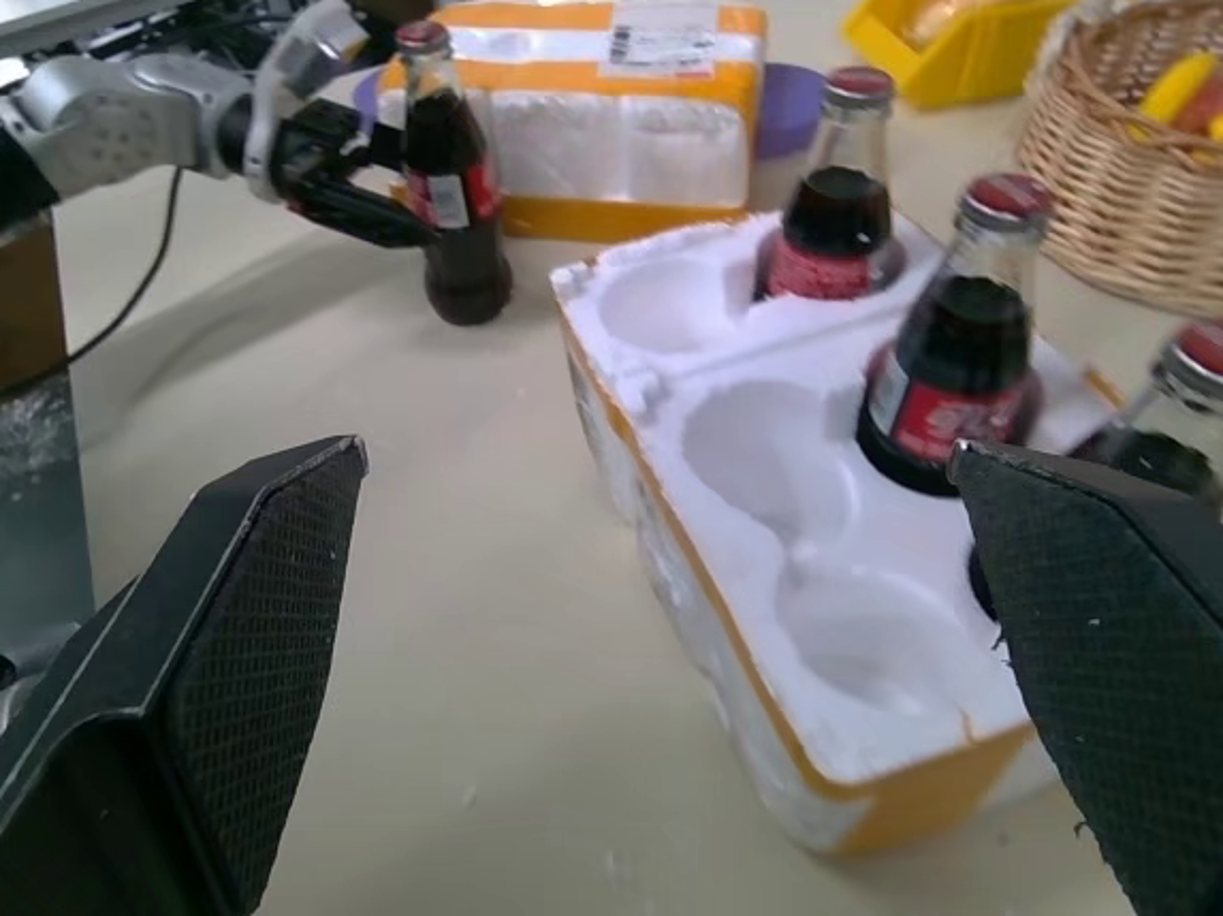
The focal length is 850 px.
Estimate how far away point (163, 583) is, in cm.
6.6
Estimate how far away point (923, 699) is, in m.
0.250
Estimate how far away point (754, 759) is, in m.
0.301
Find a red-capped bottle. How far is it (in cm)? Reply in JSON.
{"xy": [955, 381], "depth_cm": 30.5}
